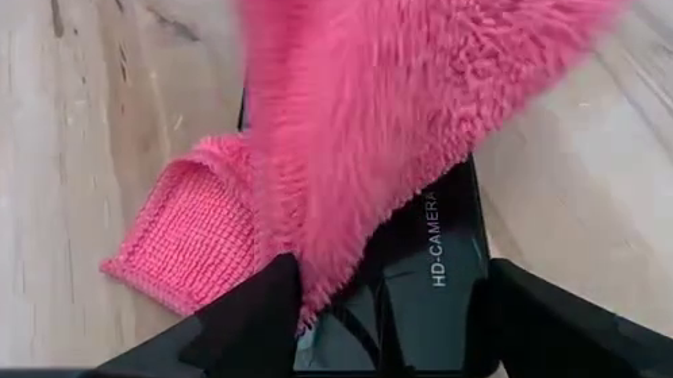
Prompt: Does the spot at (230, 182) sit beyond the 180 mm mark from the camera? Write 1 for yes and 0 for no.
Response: 0

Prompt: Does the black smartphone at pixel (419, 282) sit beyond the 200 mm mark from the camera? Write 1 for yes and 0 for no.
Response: 0

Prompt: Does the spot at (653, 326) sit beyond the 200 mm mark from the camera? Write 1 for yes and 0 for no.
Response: 0

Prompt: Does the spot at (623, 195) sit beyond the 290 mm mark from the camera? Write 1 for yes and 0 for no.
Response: 0

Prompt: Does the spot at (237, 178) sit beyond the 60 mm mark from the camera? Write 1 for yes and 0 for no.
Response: 1

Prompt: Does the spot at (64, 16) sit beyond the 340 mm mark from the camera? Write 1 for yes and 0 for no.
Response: 0

